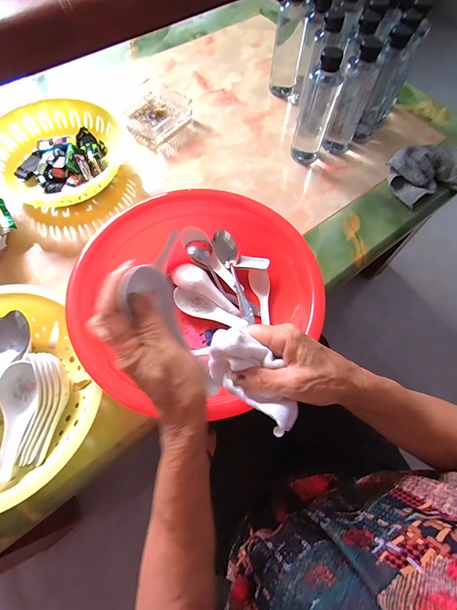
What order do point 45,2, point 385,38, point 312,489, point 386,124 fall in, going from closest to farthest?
point 312,489
point 385,38
point 386,124
point 45,2

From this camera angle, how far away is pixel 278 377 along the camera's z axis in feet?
0.860

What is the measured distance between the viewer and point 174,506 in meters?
0.241

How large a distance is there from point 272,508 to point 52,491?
10.63 inches

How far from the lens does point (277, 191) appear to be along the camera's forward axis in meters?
0.562

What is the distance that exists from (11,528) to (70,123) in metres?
0.636

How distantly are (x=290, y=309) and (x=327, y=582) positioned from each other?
27.6 centimetres

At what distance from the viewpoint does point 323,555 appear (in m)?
0.255

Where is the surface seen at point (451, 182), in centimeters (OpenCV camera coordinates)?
(40.9, -22.5, 57.6)

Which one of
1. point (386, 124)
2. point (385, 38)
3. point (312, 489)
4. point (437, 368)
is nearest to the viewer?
point (312, 489)

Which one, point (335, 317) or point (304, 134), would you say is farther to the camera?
point (335, 317)

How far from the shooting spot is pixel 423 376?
1.245 metres

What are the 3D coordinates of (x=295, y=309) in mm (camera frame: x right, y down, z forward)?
(89, 6, 417)

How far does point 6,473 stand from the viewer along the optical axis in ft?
1.109

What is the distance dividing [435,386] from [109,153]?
1384 millimetres

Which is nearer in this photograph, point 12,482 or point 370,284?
point 12,482

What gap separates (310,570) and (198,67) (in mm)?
901

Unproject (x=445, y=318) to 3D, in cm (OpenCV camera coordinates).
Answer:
(78.1, 4.9, 112.8)

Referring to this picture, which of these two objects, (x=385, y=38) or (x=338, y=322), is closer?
(x=385, y=38)

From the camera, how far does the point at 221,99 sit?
26.65 inches

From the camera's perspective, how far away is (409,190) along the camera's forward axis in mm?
560

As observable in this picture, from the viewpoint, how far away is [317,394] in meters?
0.261

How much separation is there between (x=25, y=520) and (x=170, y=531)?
239mm
